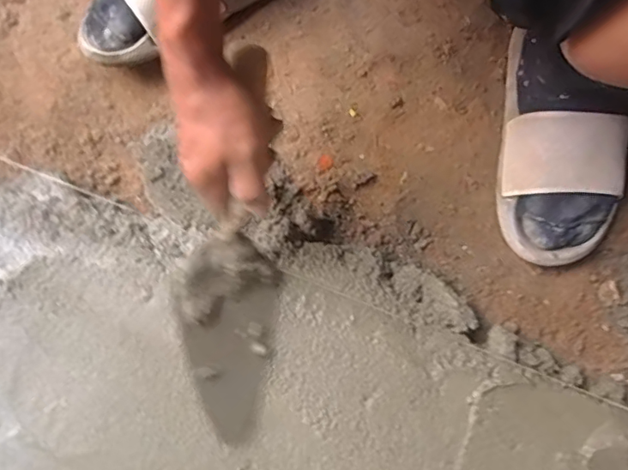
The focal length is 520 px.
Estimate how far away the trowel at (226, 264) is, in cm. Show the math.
Endpoints: (264, 52), (206, 414)
True span: about 29.6 cm
Span in the image = sqrt((264 - 206)^2 + (414 - 52)^2) = 367 px
Depth = focal length * true span / span in the image = 520 * 29.6 / 367 = 41.9 cm
